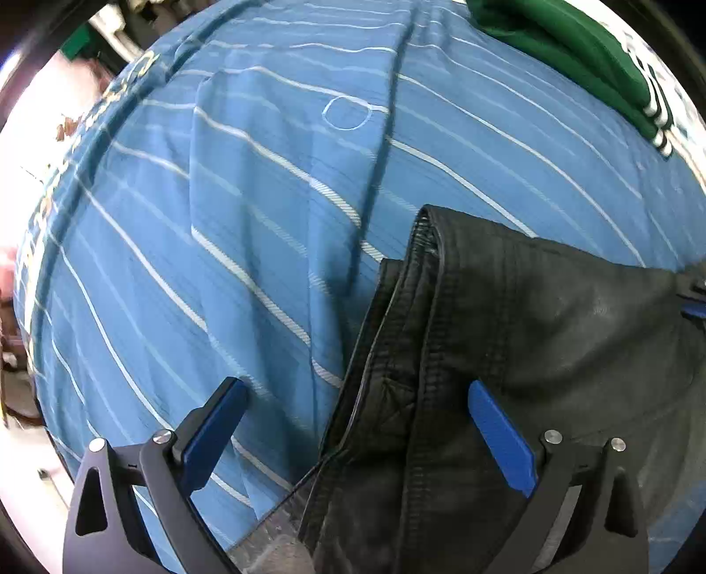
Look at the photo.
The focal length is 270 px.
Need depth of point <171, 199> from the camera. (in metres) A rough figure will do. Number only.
0.14
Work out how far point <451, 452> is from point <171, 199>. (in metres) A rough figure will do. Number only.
0.22
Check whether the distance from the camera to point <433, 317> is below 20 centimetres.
yes
